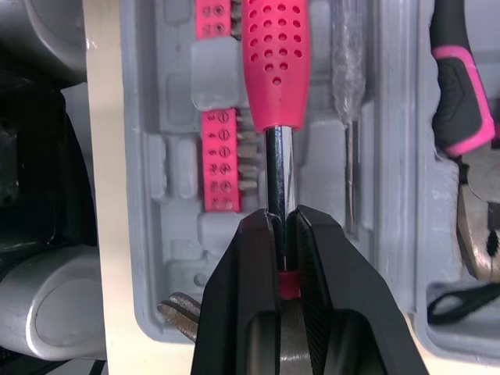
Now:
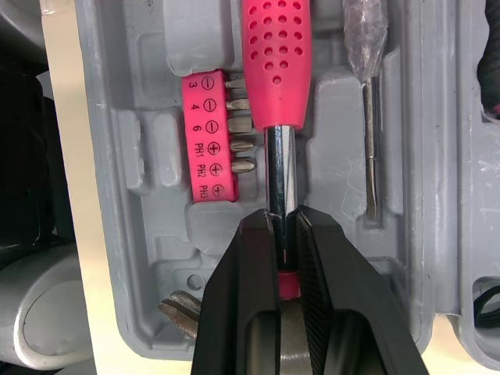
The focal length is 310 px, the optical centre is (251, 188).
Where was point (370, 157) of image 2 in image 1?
[349, 183]
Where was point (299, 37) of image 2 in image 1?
moved
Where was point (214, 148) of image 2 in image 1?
[225, 169]
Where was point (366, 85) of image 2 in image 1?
[347, 127]
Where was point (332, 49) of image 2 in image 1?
[322, 95]
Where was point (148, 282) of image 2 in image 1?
[162, 277]
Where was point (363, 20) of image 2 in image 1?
[347, 78]
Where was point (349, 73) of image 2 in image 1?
[335, 116]
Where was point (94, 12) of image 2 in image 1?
[136, 57]
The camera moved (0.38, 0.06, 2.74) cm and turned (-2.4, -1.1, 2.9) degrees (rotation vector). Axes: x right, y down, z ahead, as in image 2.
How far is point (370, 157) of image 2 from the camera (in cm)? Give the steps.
Same point in image 1: (349, 183)
Lens distortion: small
Corrected for the turn = (349, 183) rotated by (2.4, 1.1, -2.9) degrees = (355, 165)
Disparity in x = 355 - 370 = -15 px
Pixels from centre = 355 - 251 = 104 px
Depth = (focal length * move right - pixels from centre * move ahead) / disparity = (310 * 0.38 - 104 * 2.74) / (-15) = (117.8 - 284.96) / (-15) = -167.16 / (-15) = 11.1 cm
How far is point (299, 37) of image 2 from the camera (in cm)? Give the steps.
Same point in image 1: it moved, so can't triangulate
Depth by eye ≈ 9.2 cm
